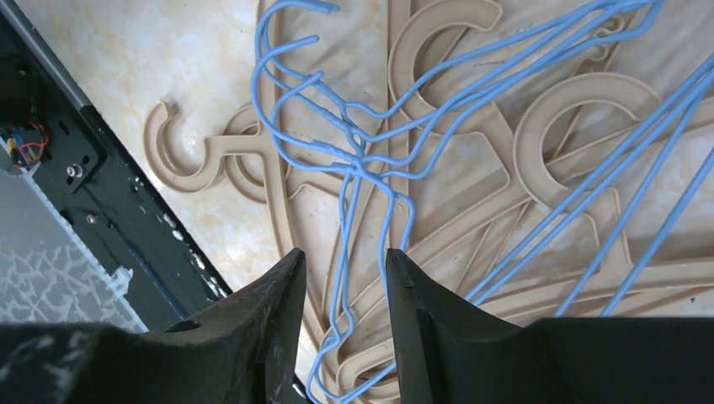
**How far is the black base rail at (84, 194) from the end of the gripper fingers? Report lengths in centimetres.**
34.0 centimetres

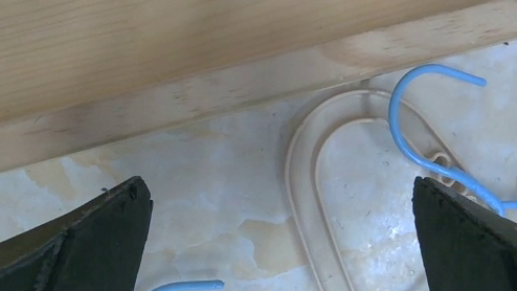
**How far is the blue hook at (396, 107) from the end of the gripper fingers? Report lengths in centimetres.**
8.4 centimetres

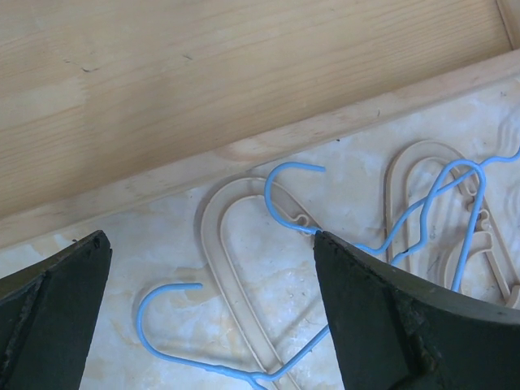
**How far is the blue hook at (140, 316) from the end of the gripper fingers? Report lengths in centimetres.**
12.8 centimetres

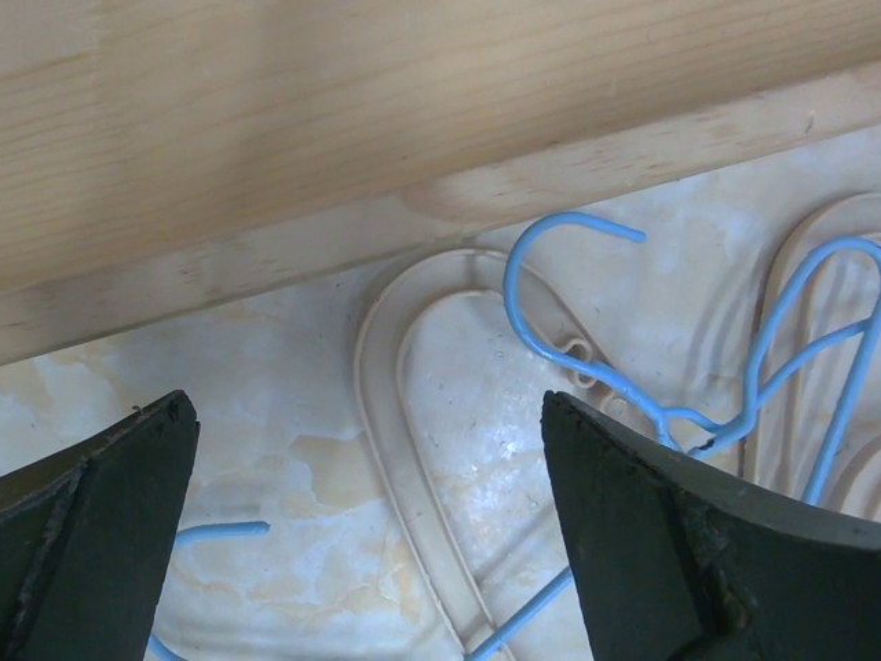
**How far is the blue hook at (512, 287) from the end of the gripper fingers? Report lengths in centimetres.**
6.6 centimetres

